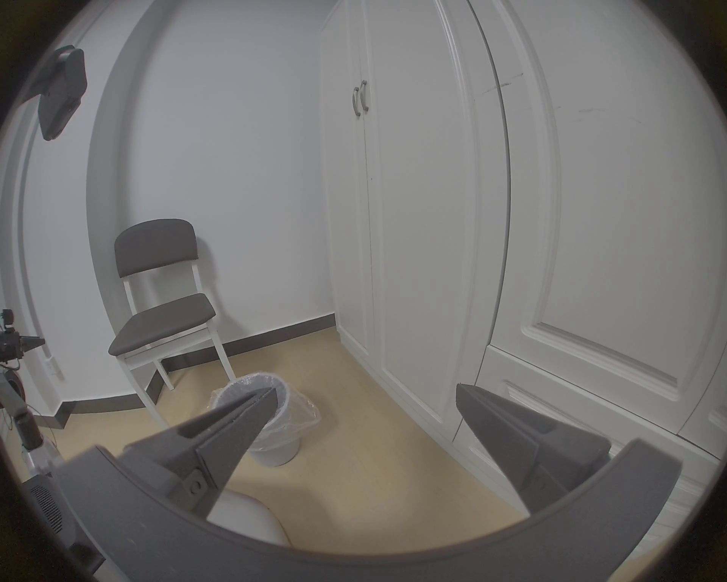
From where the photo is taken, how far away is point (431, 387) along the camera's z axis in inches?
19.20

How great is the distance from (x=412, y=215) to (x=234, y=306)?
3.340 ft

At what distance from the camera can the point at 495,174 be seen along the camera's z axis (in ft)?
0.778

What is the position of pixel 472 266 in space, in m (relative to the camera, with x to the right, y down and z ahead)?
(0.194, -0.046, 0.320)

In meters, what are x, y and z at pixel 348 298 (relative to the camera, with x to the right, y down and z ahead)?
(-0.066, 0.026, 0.855)

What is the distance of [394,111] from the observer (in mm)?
361

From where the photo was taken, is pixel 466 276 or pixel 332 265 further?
pixel 332 265

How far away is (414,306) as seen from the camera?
488 mm

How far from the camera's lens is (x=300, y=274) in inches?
43.99

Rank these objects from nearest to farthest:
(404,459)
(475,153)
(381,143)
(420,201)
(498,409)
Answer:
(498,409) < (475,153) < (420,201) < (381,143) < (404,459)

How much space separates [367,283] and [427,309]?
0.887 ft

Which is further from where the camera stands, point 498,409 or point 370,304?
point 370,304

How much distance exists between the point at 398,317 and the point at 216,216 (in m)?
0.978

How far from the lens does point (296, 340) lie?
3.843 feet

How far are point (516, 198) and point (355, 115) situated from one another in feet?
1.755

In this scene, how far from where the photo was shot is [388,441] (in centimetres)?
56.0

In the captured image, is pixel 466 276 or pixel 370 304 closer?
pixel 466 276

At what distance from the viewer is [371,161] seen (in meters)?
0.492

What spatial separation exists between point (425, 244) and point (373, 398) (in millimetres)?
640

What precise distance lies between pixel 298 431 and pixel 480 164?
71.8 cm

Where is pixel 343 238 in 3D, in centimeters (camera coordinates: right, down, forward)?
(-7.7, -21.1, 75.3)

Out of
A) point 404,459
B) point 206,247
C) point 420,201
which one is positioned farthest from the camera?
point 206,247

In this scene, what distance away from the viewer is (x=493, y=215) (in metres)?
0.262
